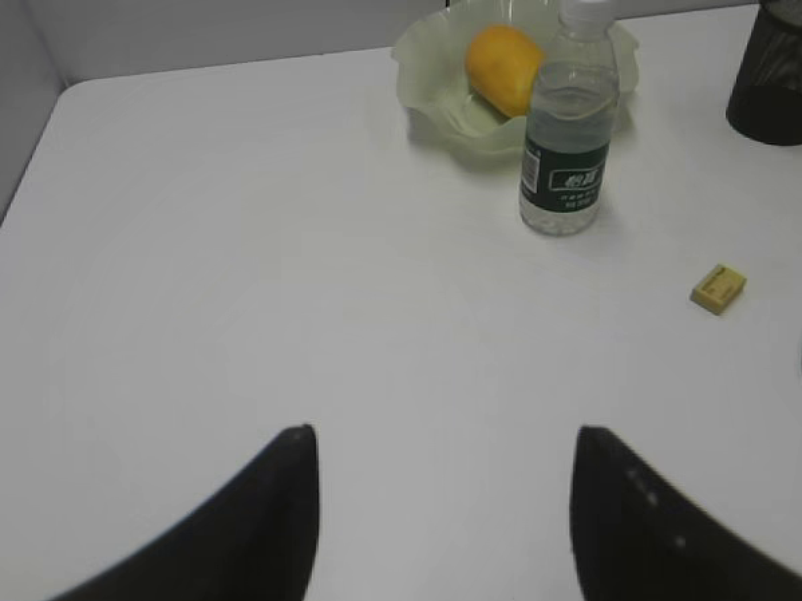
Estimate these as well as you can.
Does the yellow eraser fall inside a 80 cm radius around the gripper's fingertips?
yes
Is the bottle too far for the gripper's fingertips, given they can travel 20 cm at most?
yes
